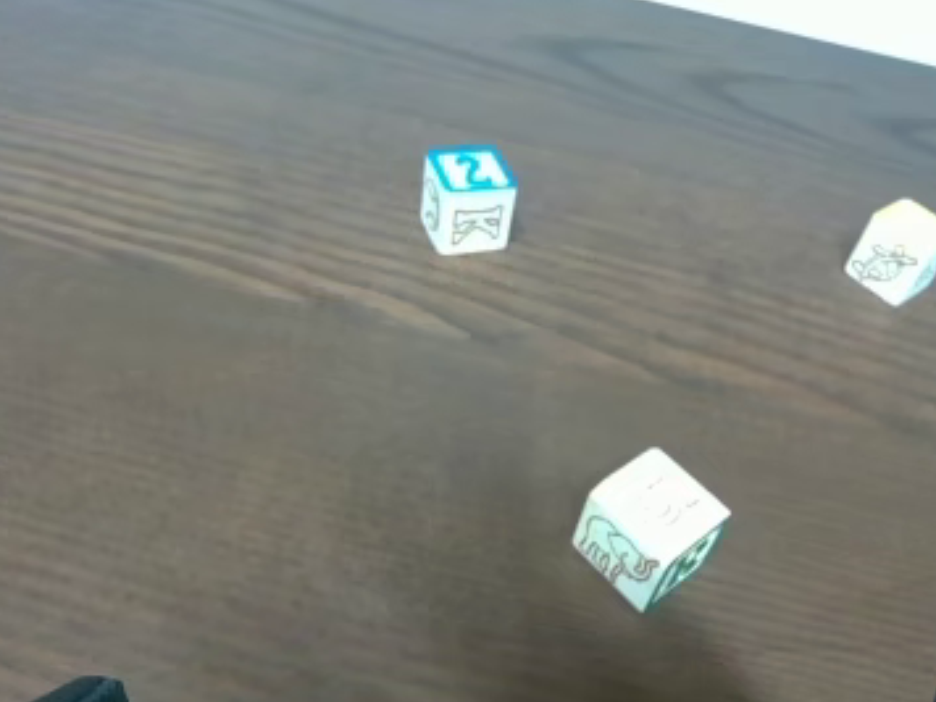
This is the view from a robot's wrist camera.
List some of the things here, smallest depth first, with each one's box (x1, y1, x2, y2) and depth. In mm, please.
- white toy block: [573, 447, 731, 613]; 234 mm
- white toy block: [421, 145, 518, 255]; 324 mm

